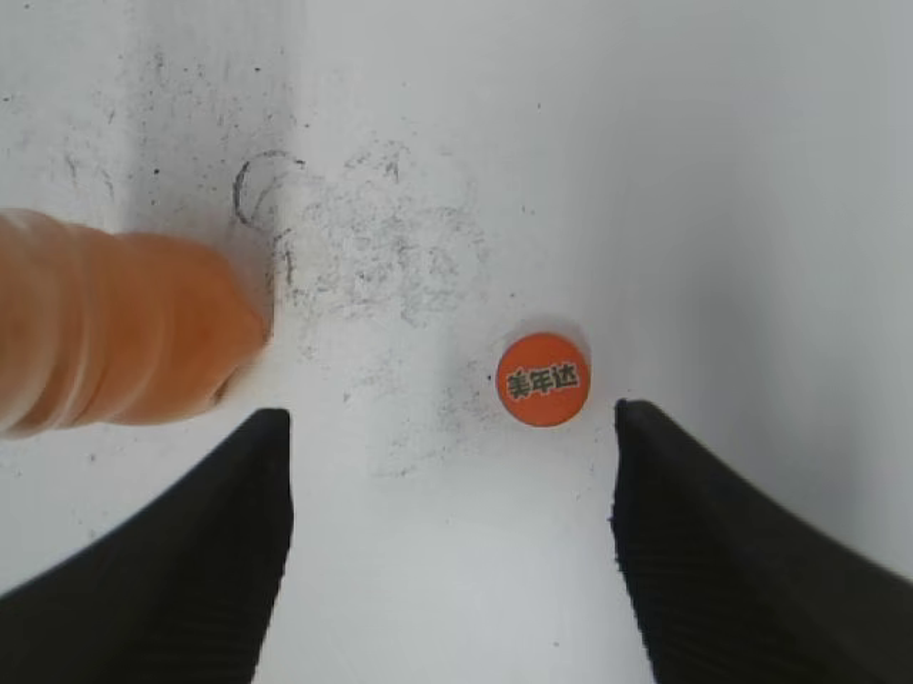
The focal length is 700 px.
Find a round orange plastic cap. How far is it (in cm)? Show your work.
Pixel: (544, 371)
Edge pixels: (544, 332), (544, 426)
Size in pixels = 426 - 332 = 94 px
True size ≈ 2.9 cm
Distance from the camera = focal length × true size / size in pixels = 700 × 2.9 / 94 = 21.6 cm
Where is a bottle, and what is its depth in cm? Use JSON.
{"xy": [129, 328], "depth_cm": 17.2}
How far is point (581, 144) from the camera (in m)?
0.226
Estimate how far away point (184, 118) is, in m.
0.251
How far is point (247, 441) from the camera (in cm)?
10.3
